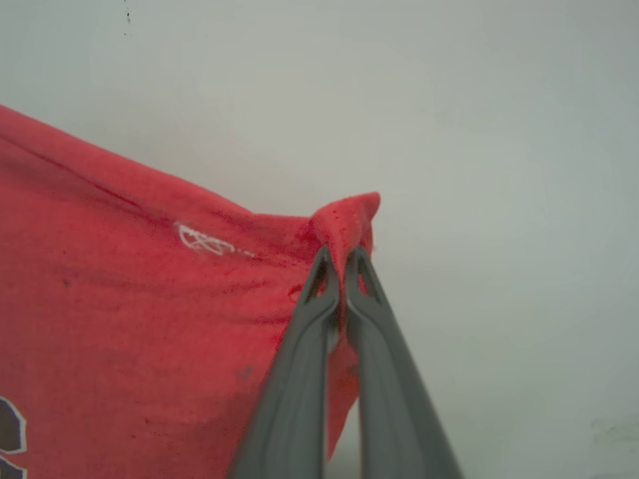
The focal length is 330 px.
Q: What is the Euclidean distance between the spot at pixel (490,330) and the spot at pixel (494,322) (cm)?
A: ~1.2 cm
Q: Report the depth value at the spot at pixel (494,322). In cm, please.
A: ~37.0 cm
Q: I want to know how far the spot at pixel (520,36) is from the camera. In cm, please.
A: ~27.6 cm
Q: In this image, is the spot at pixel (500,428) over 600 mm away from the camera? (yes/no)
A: no
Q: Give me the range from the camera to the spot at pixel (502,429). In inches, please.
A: ~16.5 in
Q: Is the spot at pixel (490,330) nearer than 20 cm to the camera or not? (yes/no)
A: no
